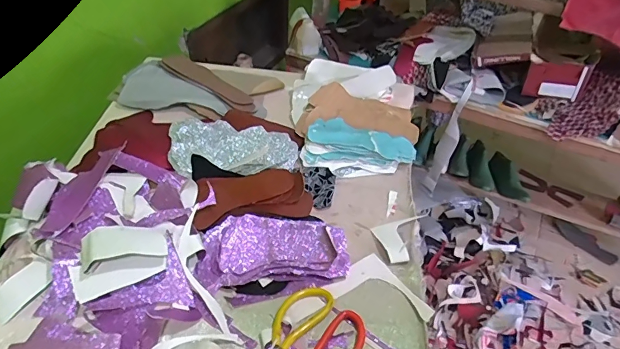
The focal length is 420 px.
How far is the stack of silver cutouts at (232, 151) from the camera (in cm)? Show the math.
Opposite edges: (169, 148), (298, 148)
Actual span ≈ 23.1 cm
Span in the image = 298 - 169 = 129 px
Depth = focal length * actual span / span in the image = 420 * 23.1 / 129 = 75.2 cm
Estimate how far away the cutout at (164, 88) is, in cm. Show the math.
Opposite edges: (115, 97), (228, 107)
Actual span ≈ 23.7 cm
Span in the image = sqrt((228 - 115)^2 + (107 - 97)^2) = 113 px
Depth = focal length * actual span / span in the image = 420 * 23.7 / 113 = 88.1 cm
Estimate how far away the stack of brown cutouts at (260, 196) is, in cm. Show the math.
Opposite edges: (194, 216), (312, 201)
Actual span ≈ 18.7 cm
Span in the image = sqrt((312 - 194)^2 + (216 - 201)^2) = 119 px
Depth = focal length * actual span / span in the image = 420 * 18.7 / 119 = 66.0 cm
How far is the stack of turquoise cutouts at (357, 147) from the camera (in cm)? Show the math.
Opposite edges: (307, 131), (412, 162)
Actual span ≈ 20.2 cm
Span in the image = sqrt((412 - 307)^2 + (162 - 131)^2) = 109 px
Depth = focal length * actual span / span in the image = 420 * 20.2 / 109 = 77.8 cm
